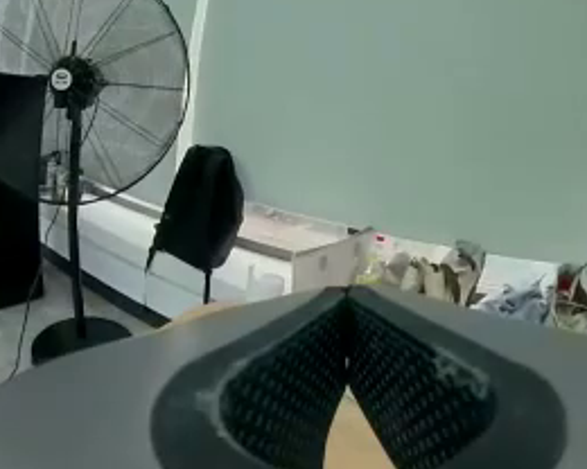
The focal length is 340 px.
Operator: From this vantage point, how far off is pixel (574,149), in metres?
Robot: Roughly 0.882 m
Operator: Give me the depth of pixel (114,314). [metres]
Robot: Roughly 1.618 m
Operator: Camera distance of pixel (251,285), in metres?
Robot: Roughly 0.966 m
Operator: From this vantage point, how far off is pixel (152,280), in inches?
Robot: Roughly 58.8 in
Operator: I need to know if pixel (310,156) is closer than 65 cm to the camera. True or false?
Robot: False
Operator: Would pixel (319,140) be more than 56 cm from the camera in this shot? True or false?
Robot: True
